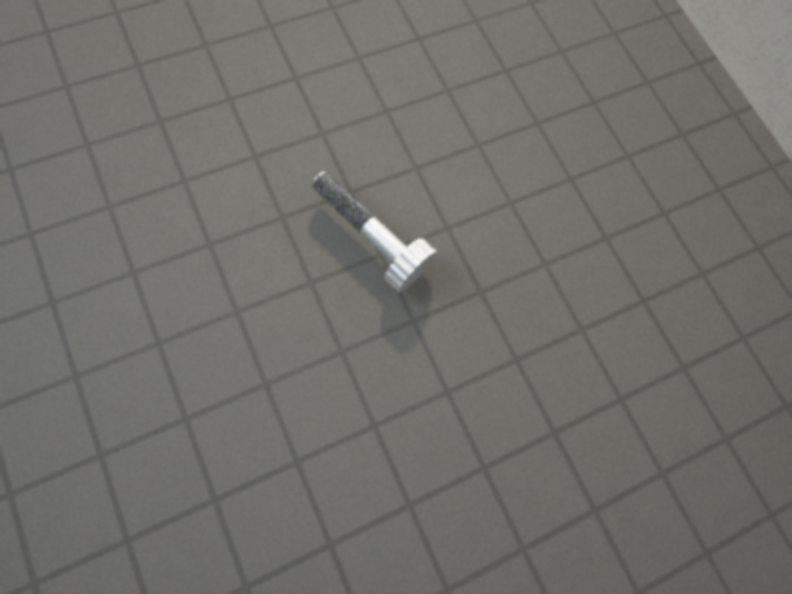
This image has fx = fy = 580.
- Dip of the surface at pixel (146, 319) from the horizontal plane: 0 degrees
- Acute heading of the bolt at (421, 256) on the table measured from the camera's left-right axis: 44 degrees
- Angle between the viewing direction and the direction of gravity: 19 degrees
